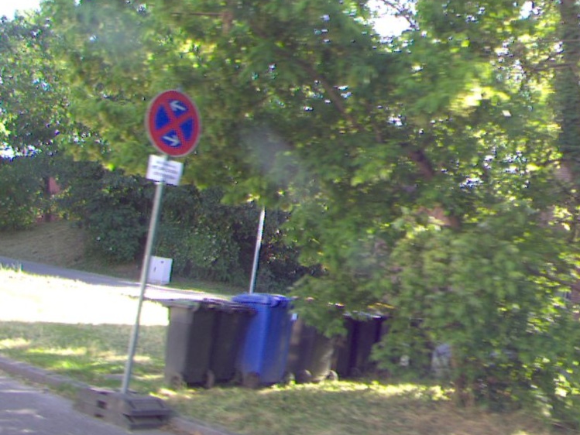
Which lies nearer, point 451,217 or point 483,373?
point 483,373

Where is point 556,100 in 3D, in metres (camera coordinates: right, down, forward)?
(3.00, -1.30, 8.36)

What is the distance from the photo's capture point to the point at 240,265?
3294 centimetres

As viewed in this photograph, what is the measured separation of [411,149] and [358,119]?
0.66m

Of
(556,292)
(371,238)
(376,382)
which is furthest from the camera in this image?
(376,382)

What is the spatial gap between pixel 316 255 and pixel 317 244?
4.0 inches

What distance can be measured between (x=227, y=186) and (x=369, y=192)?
2215 millimetres

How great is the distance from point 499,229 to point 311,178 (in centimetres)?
210

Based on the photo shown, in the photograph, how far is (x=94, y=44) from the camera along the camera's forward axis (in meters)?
10.2

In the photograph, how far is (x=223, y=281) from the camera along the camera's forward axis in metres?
32.8

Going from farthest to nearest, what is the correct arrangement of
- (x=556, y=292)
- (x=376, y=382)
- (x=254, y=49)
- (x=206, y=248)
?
(x=206, y=248) > (x=376, y=382) > (x=556, y=292) > (x=254, y=49)

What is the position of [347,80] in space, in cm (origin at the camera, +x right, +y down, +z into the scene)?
(58, -131, 766)

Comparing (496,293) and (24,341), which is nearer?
(496,293)

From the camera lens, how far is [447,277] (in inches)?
310

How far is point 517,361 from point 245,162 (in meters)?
4.36

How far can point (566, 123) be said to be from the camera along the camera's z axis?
7.50 metres

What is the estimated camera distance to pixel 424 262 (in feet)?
24.1

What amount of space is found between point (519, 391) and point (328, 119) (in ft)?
11.5

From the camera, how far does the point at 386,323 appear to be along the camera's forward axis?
892cm

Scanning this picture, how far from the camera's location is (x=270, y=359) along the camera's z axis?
8.91m

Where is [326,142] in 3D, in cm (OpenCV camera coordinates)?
(42, -80, 858)

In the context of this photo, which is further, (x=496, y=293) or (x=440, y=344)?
(x=440, y=344)

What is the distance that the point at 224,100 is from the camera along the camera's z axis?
26.8 ft
